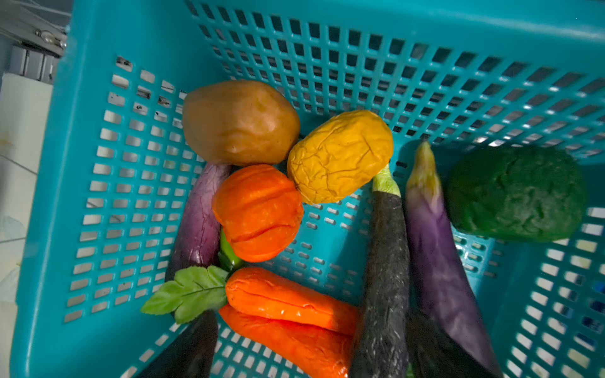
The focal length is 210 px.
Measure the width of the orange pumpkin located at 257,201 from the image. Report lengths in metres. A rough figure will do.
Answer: My estimate is 0.06 m.
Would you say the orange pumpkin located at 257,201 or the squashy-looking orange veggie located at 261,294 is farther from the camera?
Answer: That's the squashy-looking orange veggie.
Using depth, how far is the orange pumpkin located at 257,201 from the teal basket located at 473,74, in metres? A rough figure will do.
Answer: Somewhere around 0.13 m.
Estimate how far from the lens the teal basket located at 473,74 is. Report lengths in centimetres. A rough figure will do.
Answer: Depth: 10 cm.
